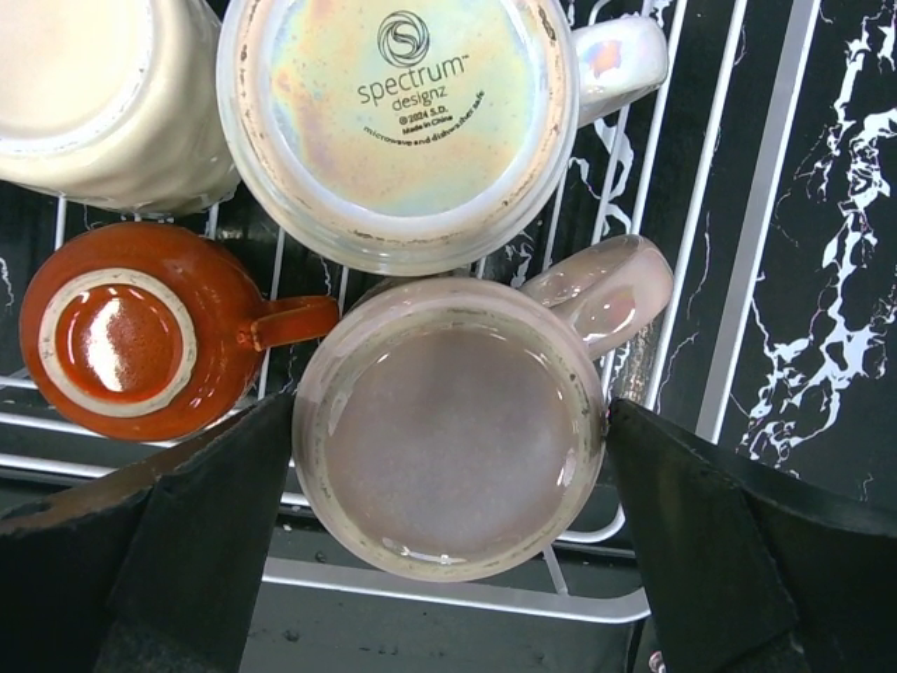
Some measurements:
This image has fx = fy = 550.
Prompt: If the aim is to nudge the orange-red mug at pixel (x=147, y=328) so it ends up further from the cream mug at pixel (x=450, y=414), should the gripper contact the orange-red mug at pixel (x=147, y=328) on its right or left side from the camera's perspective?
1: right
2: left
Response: 1: right

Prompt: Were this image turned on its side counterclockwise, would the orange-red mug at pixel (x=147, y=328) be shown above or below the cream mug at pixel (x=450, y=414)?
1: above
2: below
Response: 2: below

